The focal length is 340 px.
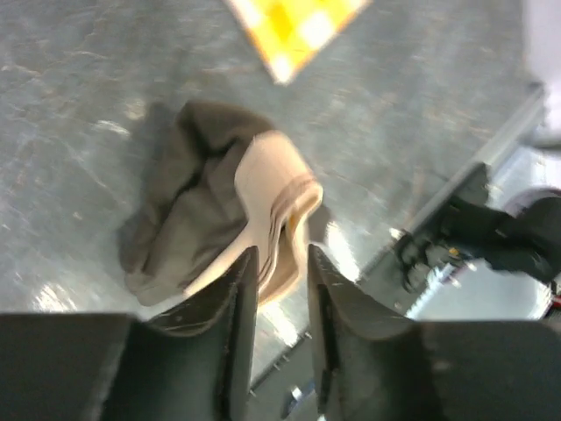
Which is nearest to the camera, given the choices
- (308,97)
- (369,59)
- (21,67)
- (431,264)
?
(21,67)

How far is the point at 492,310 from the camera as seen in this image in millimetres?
630

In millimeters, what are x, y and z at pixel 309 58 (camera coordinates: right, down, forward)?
(20, -123, 274)

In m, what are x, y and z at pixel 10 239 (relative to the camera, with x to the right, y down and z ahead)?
(-0.152, 0.015, 0.188)

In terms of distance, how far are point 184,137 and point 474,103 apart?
15.16 inches

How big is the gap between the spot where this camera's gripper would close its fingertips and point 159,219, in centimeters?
11.4

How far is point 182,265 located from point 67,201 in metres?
0.078

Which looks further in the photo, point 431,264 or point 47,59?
point 431,264

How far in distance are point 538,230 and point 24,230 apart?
0.424 metres

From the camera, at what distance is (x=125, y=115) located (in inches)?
8.15

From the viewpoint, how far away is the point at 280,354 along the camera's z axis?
333mm

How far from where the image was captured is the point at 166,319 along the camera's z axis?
0.075m

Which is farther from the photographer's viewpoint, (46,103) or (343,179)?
(343,179)

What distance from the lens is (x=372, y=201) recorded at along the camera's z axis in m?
0.361

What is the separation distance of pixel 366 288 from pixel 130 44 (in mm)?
322

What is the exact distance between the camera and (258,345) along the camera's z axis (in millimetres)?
314

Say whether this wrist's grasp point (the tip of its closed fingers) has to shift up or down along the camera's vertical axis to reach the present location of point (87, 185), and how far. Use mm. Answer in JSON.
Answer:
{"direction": "up", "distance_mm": 34}

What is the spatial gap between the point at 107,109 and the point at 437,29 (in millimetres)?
337

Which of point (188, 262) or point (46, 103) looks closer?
point (46, 103)

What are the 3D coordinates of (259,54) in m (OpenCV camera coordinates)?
(-0.019, -0.114, 0.248)

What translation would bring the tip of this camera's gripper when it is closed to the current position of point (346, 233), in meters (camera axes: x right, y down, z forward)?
(0.064, 0.003, 0.200)

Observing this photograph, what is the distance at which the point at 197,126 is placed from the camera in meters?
0.225

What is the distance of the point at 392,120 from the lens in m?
0.350

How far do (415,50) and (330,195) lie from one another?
0.575 feet

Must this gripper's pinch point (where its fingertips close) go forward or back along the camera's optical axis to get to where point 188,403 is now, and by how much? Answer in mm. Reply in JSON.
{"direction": "back", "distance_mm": 93}

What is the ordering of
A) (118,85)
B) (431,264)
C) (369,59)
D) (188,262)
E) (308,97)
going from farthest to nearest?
(431,264) → (369,59) → (308,97) → (188,262) → (118,85)

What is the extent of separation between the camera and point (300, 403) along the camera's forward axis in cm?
36.5
